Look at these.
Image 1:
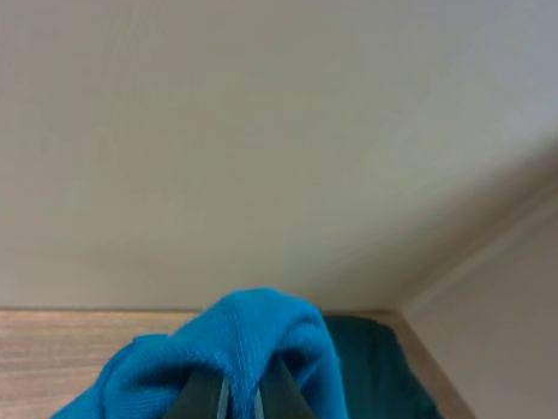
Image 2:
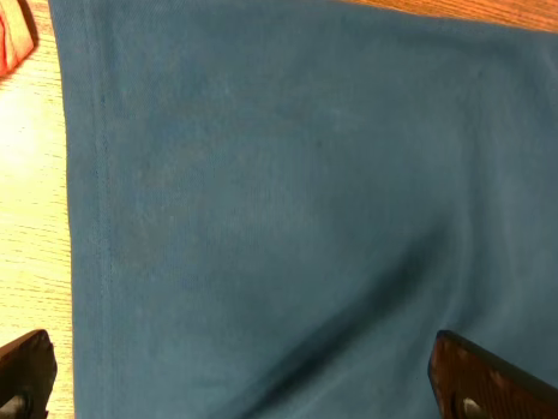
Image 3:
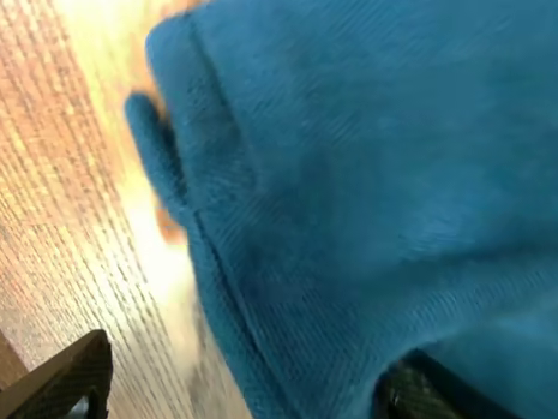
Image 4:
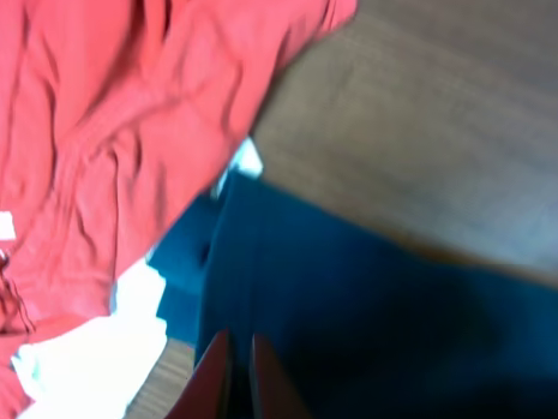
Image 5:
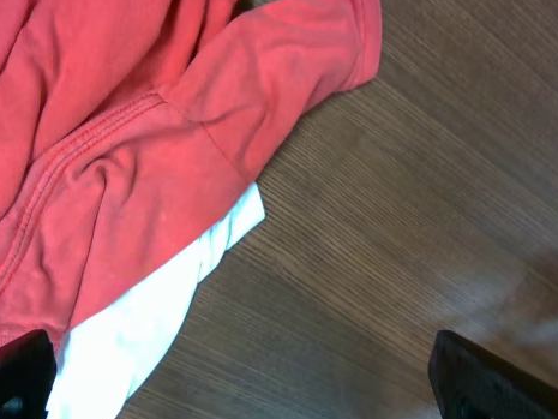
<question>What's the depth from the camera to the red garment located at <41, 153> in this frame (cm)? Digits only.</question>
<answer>16.7</answer>
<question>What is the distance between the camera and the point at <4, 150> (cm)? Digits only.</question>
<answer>16.0</answer>
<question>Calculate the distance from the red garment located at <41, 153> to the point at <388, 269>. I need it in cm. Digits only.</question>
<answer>20.7</answer>
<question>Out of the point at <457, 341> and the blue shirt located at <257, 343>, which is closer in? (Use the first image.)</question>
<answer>blue shirt located at <257, 343></answer>
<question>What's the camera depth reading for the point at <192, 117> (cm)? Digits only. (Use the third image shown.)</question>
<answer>7.7</answer>
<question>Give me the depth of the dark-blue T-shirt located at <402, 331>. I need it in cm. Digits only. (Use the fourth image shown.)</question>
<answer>26.5</answer>
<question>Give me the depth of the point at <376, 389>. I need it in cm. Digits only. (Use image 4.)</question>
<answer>25.5</answer>
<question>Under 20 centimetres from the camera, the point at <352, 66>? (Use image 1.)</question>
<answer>no</answer>
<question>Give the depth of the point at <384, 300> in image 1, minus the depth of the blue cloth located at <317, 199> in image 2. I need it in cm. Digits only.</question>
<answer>73.3</answer>
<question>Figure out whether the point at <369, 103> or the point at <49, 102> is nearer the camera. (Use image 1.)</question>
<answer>point at <49, 102></answer>
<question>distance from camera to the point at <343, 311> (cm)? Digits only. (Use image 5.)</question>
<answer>24.8</answer>
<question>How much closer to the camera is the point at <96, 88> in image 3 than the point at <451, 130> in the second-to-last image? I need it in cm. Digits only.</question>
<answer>17.4</answer>
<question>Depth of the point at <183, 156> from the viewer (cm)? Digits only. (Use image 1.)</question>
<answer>44.5</answer>
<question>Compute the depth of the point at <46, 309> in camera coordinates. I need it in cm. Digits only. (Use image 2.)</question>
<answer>20.6</answer>
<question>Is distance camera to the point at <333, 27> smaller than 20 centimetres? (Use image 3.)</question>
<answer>yes</answer>
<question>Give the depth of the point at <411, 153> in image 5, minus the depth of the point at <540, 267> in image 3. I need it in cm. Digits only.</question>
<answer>16.4</answer>
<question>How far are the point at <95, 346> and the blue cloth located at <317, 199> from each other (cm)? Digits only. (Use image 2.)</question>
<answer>15.5</answer>
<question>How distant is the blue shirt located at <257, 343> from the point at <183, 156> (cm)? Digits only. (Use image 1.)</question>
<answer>39.1</answer>
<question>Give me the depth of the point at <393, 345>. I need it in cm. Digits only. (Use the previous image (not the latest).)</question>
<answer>26.1</answer>
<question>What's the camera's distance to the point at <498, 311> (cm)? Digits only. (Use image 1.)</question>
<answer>87.2</answer>
